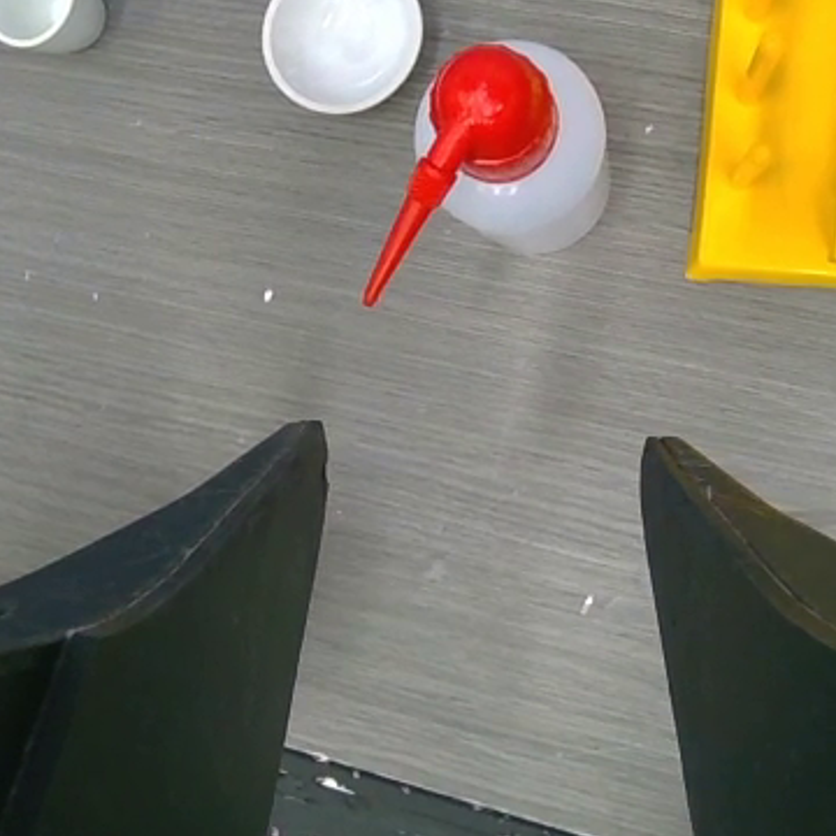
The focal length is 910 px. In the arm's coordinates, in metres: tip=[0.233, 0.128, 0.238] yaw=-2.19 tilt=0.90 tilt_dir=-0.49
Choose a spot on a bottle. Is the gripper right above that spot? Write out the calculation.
Bottle: pixel (509, 128)
Spot straight below the gripper: (578, 394)
Gap right in the picture ≈ -0.008 m
Gap up in the picture ≈ 0.073 m
Picture right, in the arm's axes = (cos(yaw), sin(yaw)) = (cos(-2.19), sin(-2.19)) = (-0.580, -0.814)
Picture up, in the arm's axes = (-sin(yaw), cos(yaw)) = (0.814, -0.580)
Move = gap right * picture right + gap up * picture up = -0.008 * (-0.580, -0.814) + 0.073 * (0.814, -0.580) = (0.064, -0.036) m
Target = tip + move = (0.233, 0.128) + (0.064, -0.036) = (0.297, 0.092) m
Length of the move = sqrt(0.064^2 + (-0.036)^2) = 0.073 m
Lined up (within 0.02 m)? 0.073 >= 0.02, so no
